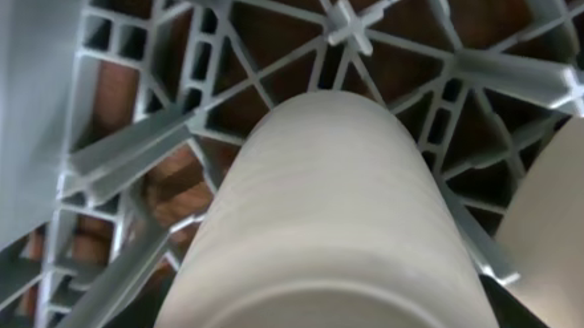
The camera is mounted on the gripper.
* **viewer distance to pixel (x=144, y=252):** 7 inches
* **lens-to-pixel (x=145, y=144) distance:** 5 inches
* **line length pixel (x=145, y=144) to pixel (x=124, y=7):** 3 inches
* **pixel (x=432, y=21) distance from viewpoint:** 7 inches
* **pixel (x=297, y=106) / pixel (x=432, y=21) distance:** 3 inches
